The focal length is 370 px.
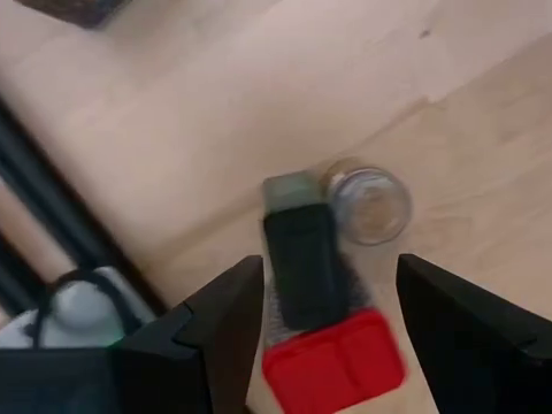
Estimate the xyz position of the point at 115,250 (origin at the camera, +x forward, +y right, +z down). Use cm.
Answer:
(22.7, -9.6, 2.6)

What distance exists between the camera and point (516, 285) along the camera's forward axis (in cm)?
25.9

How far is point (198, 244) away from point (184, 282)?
28 millimetres

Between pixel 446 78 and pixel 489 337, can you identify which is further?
pixel 446 78

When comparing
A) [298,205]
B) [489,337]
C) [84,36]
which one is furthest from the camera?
[84,36]

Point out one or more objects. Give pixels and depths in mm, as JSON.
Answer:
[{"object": "tan-lidded jar", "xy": [368, 206], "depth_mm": 182}, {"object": "red-topped box", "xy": [336, 359], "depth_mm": 171}, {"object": "dark box", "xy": [306, 263], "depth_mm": 158}]

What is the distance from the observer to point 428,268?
9.2cm

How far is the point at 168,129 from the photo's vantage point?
22.1 centimetres

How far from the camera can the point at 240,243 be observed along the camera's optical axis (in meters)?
0.241

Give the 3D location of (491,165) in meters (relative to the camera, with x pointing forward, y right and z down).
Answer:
(0.235, 0.140, -0.027)

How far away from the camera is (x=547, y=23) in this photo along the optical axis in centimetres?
21.4

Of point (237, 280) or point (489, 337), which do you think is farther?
point (237, 280)

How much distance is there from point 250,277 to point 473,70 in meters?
0.206

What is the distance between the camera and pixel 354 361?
0.564 ft

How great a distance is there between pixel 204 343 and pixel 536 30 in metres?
0.261

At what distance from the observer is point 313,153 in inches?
8.99

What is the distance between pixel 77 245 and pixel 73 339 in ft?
0.189

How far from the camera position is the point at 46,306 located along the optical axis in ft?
0.715
